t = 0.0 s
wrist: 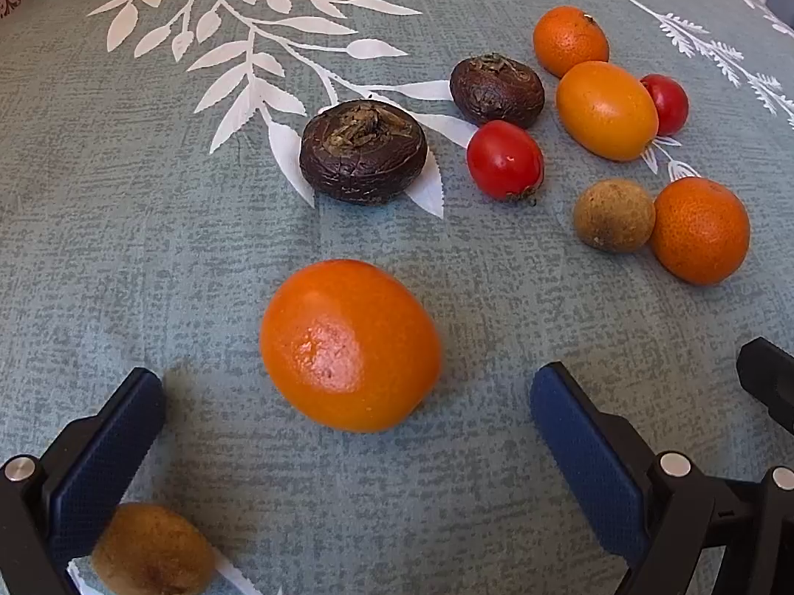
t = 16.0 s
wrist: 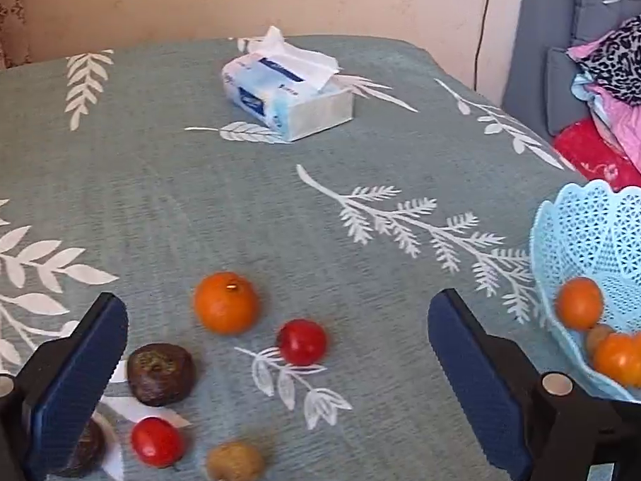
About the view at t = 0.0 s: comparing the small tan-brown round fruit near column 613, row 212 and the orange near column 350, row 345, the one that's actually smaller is the small tan-brown round fruit.
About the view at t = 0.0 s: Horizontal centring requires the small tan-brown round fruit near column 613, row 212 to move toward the left.
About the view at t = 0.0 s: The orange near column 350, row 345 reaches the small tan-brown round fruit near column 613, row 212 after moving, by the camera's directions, 0.082 metres right, 0.030 metres up and 0.036 metres forward.
